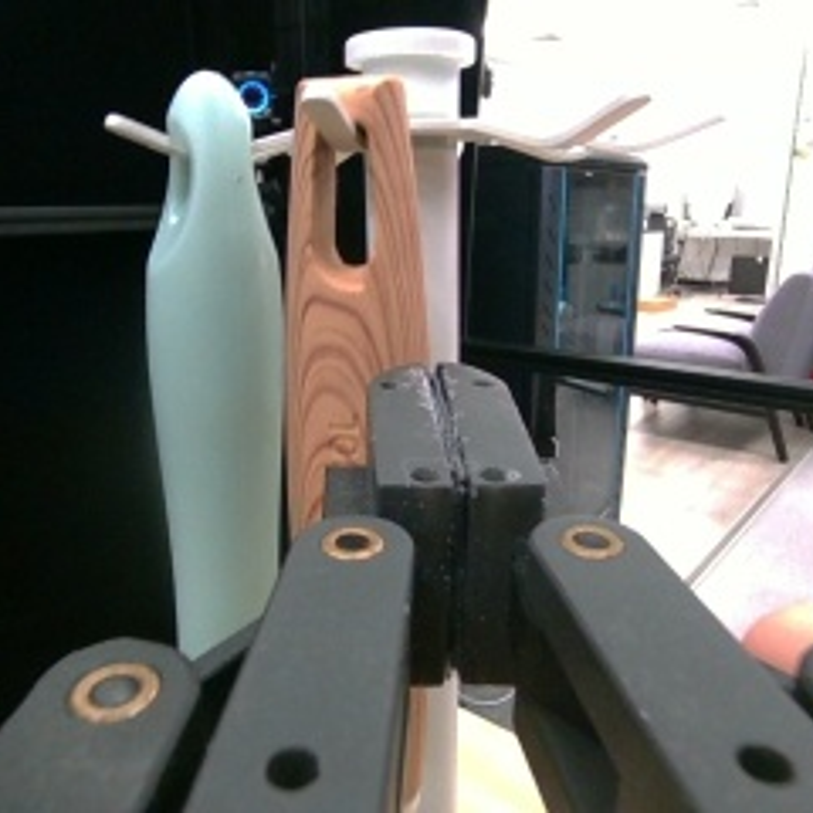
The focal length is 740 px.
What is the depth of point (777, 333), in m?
3.097
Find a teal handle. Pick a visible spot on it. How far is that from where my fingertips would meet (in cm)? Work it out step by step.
Where the fingertips would meet: pixel (445, 448), depth ~ 11.2 cm
Teal handle: pixel (211, 269), depth ~ 12.8 cm
Ahead = object depth - fingertip depth = 12.8 - 11.2 = 1.6 cm
Right of the fingertips ~ -3.9 cm
Down from the fingertips ~ -3.0 cm
Total distance = sqrt(ahead**2 + right**2 + down**2) = sqrt(1.6**2 + (-3.9)**2 + (-3.0)**2) = 5.2 cm
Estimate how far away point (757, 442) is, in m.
3.283
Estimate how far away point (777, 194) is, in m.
4.285
